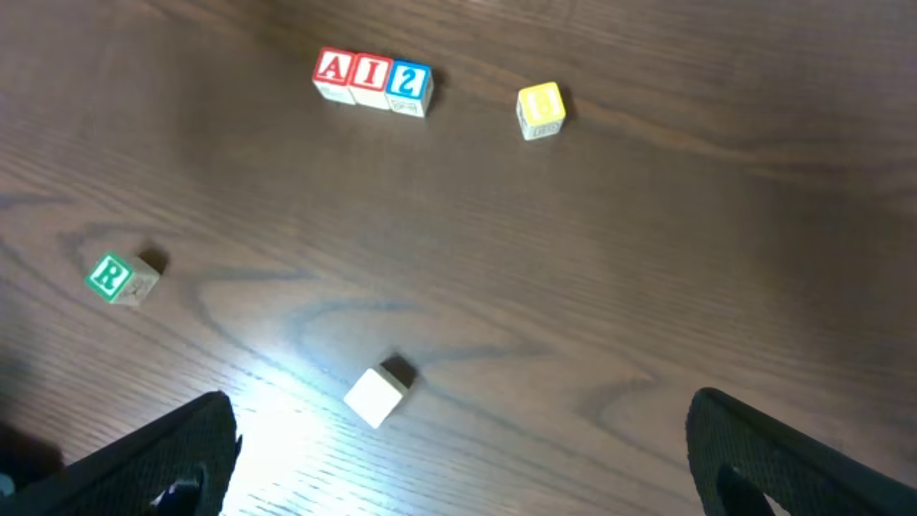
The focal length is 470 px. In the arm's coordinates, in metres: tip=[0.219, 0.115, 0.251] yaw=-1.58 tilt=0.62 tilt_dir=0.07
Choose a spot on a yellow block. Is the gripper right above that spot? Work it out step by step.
Yellow block: pixel (539, 98)
Spot straight below the gripper: (475, 367)
Offset right in the picture ≈ 0.049 m
Offset up in the picture ≈ 0.200 m
Picture right, in the arm's axes = (cos(yaw), sin(yaw)) = (cos(-1.58), sin(-1.58)) = (-0.009, -1.000)
Picture up, in the arm's axes = (-sin(yaw), cos(yaw)) = (1.000, -0.009)
Move = offset right · picture right + offset up · picture up = 0.049 · (-0.009, -1.000) + 0.200 · (1.000, -0.009) = (0.200, -0.051) m
Goal = tip + move = (0.219, 0.115) + (0.200, -0.051) = (0.419, 0.064) m
Length of the move = √(0.200² + (-0.051)²) = 0.206 m
Lined up (within 0.02 m)? 0.206 ≥ 0.02, so no
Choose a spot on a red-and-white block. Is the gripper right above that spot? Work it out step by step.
Red-and-white block: pixel (335, 65)
Spot straight below the gripper: (475, 367)
Offset right in the picture ≈ -0.109 m
Offset up in the picture ≈ 0.233 m
Picture right, in the arm's axes = (cos(yaw), sin(yaw)) = (cos(-1.58), sin(-1.58)) = (-0.009, -1.000)
Picture up, in the arm's axes = (-sin(yaw), cos(yaw)) = (1.000, -0.009)
Move = offset right · picture right + offset up · picture up = -0.109 · (-0.009, -1.000) + 0.233 · (1.000, -0.009) = (0.234, 0.107) m
Goal = tip + move = (0.219, 0.115) + (0.234, 0.107) = (0.453, 0.222) m
Length of the move = √(0.234² + 0.107²) = 0.257 m
Lined up (within 0.02 m)? 0.257 ≥ 0.02, so no
